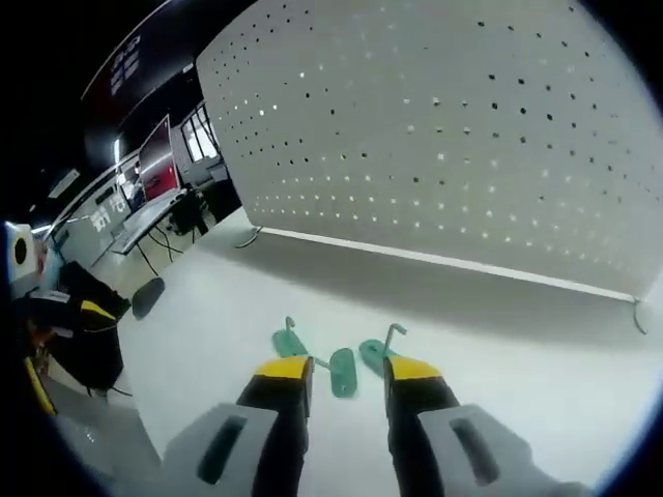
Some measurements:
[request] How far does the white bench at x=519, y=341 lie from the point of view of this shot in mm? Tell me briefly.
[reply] 142 mm or so.
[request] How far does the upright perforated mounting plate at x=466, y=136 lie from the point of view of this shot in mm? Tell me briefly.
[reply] 144 mm or so.
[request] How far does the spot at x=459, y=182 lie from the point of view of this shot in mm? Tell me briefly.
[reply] 175 mm or so.
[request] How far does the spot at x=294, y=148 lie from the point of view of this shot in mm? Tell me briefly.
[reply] 240 mm or so.
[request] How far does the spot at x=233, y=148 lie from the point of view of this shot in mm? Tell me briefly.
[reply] 290 mm or so.
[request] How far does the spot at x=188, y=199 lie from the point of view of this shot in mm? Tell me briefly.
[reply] 524 mm or so.
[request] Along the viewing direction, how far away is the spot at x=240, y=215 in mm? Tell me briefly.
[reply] Somewhere near 502 mm.
